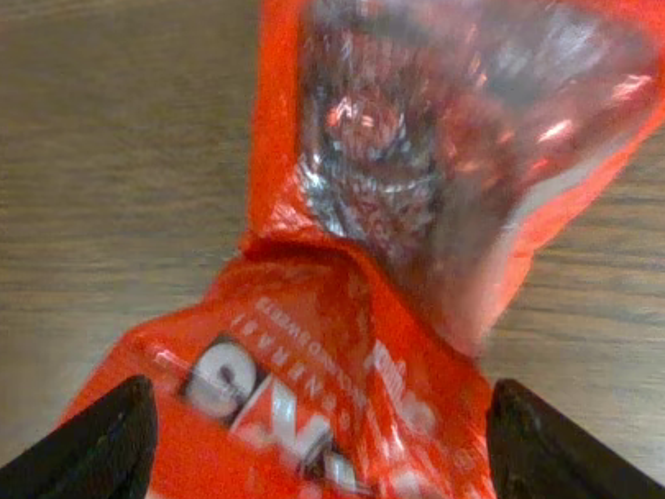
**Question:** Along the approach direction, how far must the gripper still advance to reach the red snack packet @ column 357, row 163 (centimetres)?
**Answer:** 3.9 centimetres

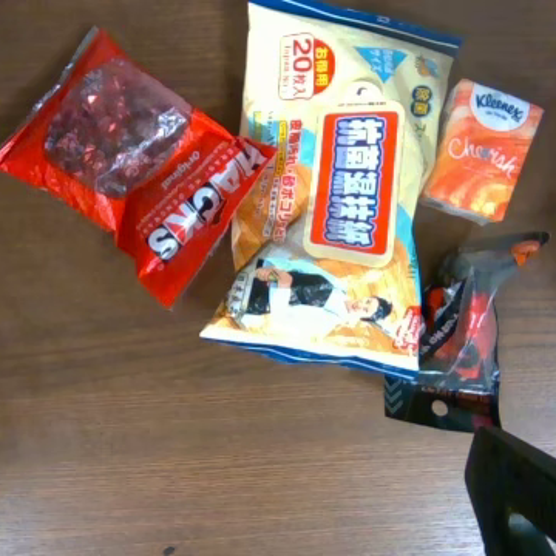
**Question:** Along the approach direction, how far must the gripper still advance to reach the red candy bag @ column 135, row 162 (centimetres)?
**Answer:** 23.2 centimetres

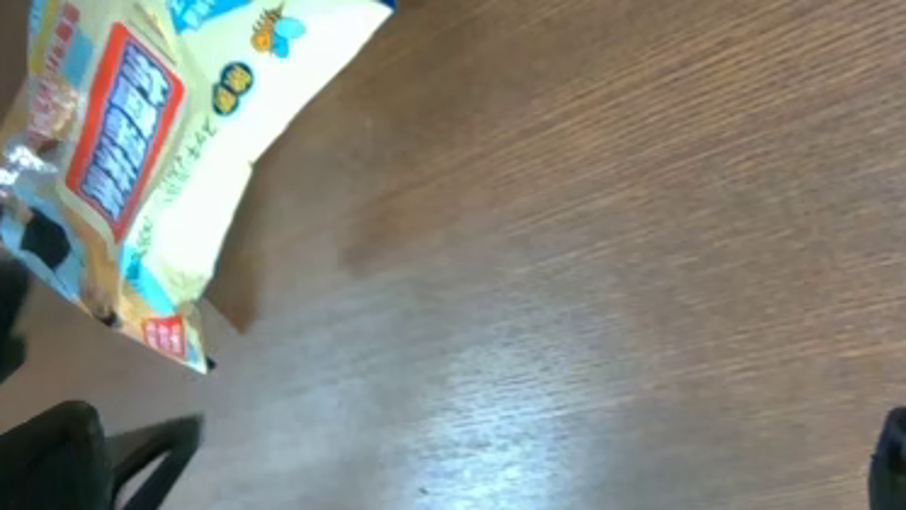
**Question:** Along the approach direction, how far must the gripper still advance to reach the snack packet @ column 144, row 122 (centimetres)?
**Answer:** 20.5 centimetres

